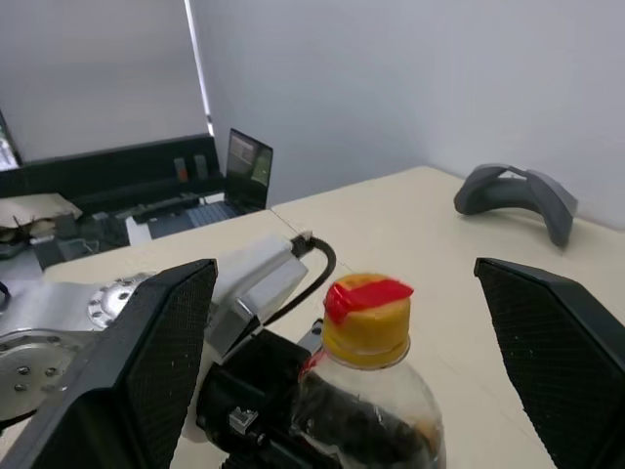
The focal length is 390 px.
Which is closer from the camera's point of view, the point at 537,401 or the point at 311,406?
the point at 537,401

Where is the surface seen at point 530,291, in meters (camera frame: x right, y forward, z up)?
(0.046, 0.079, -0.012)

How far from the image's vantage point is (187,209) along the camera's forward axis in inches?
39.74

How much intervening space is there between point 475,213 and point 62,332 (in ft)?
1.94

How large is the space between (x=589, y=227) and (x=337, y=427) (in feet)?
1.93

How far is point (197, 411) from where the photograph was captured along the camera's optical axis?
0.570 feet

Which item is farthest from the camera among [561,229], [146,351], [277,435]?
[561,229]

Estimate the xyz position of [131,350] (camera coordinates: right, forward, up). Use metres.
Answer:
(-0.028, 0.061, -0.018)

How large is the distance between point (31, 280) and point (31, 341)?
43mm

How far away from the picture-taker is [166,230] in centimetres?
93.1

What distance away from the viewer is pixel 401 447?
0.13m

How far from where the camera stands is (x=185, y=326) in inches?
3.12

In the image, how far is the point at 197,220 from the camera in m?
0.96

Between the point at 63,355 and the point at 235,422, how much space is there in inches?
3.94

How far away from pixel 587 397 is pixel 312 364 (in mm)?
95

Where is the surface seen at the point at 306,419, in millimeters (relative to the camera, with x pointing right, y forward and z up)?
(0, 143, -69)

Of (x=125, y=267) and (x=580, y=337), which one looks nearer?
(x=580, y=337)

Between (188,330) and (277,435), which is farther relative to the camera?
(277,435)

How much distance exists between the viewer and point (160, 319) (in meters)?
0.07

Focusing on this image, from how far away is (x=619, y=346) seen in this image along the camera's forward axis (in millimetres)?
60

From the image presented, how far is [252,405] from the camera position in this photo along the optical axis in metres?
0.16

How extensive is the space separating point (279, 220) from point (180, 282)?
0.60 metres

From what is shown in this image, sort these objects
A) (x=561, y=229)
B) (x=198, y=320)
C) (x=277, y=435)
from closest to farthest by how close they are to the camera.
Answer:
1. (x=198, y=320)
2. (x=277, y=435)
3. (x=561, y=229)
